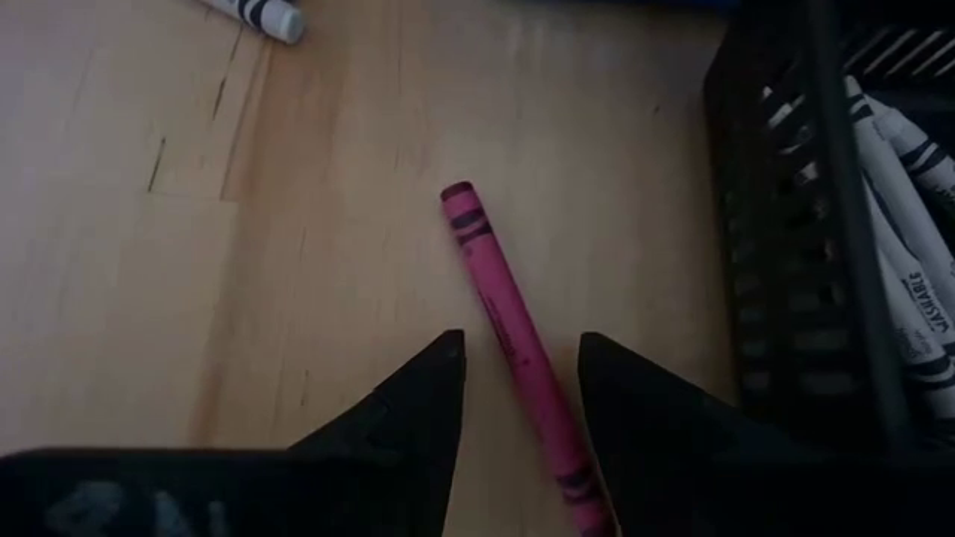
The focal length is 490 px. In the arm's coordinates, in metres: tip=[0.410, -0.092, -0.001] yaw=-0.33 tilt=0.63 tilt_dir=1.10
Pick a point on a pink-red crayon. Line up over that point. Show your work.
Pink-red crayon: at (500, 305)
Spot straight below the gripper: (525, 356)
Error right in the image ≈ -0.006 m
Error up in the image ≈ 0.011 m
Image right, in the arm's axes = (cos(yaw), sin(yaw)) = (cos(-0.33), sin(-0.33)) = (0.946, -0.324)
Image up, in the arm's axes = (-sin(yaw), cos(yaw)) = (0.324, 0.946)
Move = error right × image right + error up × image up = -0.006 × (0.946, -0.324) + 0.011 × (0.324, 0.946) = (-0.002, 0.012) m
New position = tip + move = (0.410, -0.092) + (-0.002, 0.012) = (0.408, -0.080) m
Distance to move = √((-0.002)² + 0.012²) = 0.012 m
Already lined up (within 0.02 m)? 0.012 < 0.02, so yes
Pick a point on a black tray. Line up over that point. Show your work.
Black tray: at (808, 224)
Spot straight below the gripper: (525, 356)
Error right in the image ≈ 0.044 m
Error up in the image ≈ 0.019 m
Image right, in the arm's axes = (cos(yaw), sin(yaw)) = (cos(-0.33), sin(-0.33)) = (0.946, -0.324)
Image up, in the arm's axes = (-sin(yaw), cos(yaw)) = (0.324, 0.946)
Move = error right × image right + error up × image up = 0.044 × (0.946, -0.324) + 0.019 × (0.324, 0.946) = (0.048, 0.004) m
New position = tip + move = (0.410, -0.092) + (0.048, 0.004) = (0.458, -0.088) m
Distance to move = √(0.048² + 0.004²) = 0.048 m
Already lined up (within 0.02 m)? 0.048 ≥ 0.02, so no
